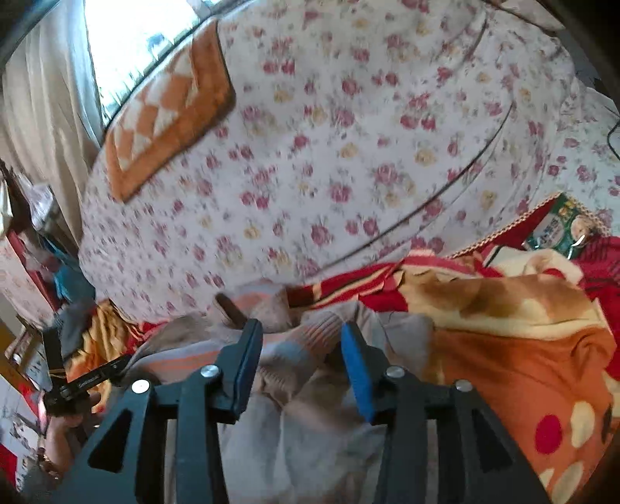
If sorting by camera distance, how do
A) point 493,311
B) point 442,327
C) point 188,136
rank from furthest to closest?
1. point 188,136
2. point 442,327
3. point 493,311

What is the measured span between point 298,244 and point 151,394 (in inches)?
10.67

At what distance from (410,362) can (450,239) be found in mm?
178

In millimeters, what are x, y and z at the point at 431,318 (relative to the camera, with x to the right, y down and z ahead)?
(121, 49, 190)

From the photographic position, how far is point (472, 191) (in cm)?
22.4

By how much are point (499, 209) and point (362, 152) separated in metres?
0.20

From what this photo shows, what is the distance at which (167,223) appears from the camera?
41.6cm

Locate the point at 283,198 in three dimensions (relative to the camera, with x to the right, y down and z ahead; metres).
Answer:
(-0.022, -0.091, 0.319)

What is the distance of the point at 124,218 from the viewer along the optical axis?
473 millimetres

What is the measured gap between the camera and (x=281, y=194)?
1.052 feet

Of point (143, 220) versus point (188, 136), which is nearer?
point (188, 136)

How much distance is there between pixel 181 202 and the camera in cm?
39.6

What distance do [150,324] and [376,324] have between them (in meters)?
0.57

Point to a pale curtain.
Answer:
(46, 97)

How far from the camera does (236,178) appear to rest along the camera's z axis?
1.169ft

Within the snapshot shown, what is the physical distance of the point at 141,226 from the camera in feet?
1.50

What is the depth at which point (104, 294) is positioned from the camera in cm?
61.5

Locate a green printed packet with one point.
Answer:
[558,228]
